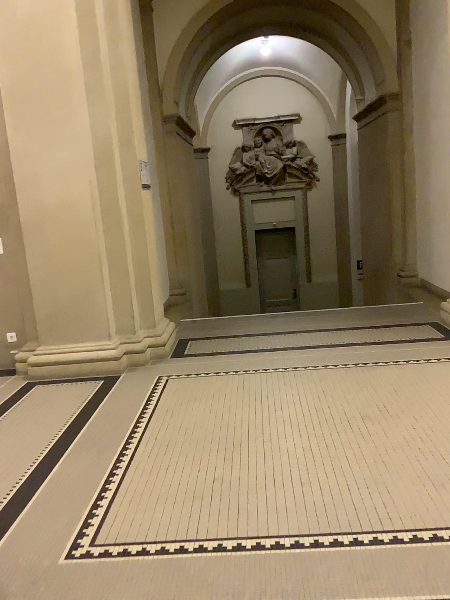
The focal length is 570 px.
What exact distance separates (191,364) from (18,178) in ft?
7.03

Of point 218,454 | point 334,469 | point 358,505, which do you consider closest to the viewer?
point 358,505

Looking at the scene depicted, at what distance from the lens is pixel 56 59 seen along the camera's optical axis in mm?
4587

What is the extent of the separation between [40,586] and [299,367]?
2.87 meters

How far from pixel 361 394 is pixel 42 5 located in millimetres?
3874

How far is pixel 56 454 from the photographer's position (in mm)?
3434

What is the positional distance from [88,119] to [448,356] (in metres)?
3.55

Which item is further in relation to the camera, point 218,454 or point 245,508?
point 218,454

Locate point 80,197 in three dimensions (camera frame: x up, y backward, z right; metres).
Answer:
(0.86, -4.81, -1.21)

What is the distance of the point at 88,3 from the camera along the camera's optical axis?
15.7ft

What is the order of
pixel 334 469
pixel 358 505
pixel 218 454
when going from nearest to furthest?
pixel 358 505 → pixel 334 469 → pixel 218 454

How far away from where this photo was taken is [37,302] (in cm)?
495

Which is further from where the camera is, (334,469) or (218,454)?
(218,454)

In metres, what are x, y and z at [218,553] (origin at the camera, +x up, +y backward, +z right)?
(-1.04, -2.37, -0.03)

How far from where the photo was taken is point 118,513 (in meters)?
2.73

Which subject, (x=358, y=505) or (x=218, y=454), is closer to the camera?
(x=358, y=505)

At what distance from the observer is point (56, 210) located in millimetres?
4810

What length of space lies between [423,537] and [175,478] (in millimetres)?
1268

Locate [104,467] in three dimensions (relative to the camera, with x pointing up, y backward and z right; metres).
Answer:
(-0.93, -3.21, -0.67)

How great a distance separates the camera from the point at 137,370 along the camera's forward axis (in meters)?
4.96

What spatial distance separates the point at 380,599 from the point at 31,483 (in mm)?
1899

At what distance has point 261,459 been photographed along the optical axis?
10.4 feet

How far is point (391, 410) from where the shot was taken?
366 centimetres
